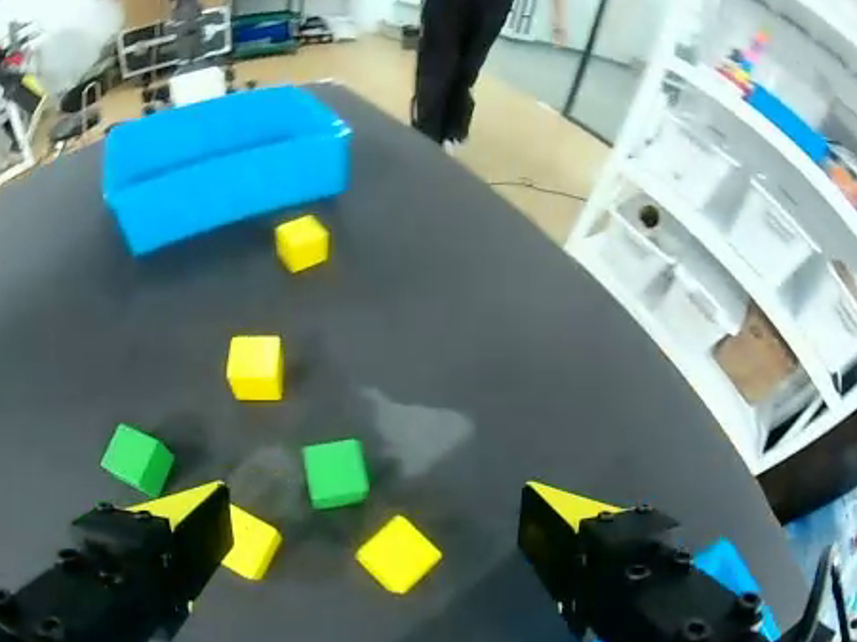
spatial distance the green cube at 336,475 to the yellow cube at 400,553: 2 in
